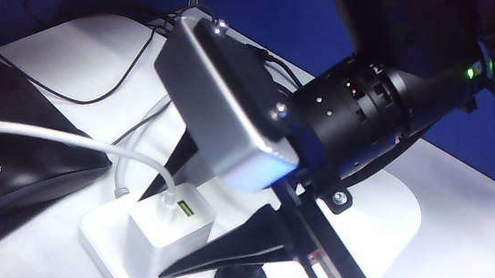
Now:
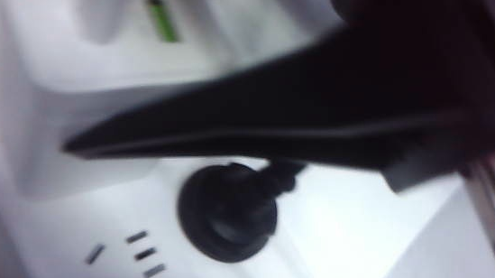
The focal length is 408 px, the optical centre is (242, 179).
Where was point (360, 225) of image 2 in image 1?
hidden
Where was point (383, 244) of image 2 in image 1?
out of view
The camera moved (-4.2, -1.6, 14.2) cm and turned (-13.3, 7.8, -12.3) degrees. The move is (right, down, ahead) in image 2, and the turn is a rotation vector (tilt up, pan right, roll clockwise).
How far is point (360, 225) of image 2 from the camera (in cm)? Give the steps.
In image 1: hidden, so can't triangulate
Estimated depth ≈ 22.4 cm
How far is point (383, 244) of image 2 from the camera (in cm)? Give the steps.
In image 1: out of view, so can't triangulate
Estimated depth ≈ 22.7 cm
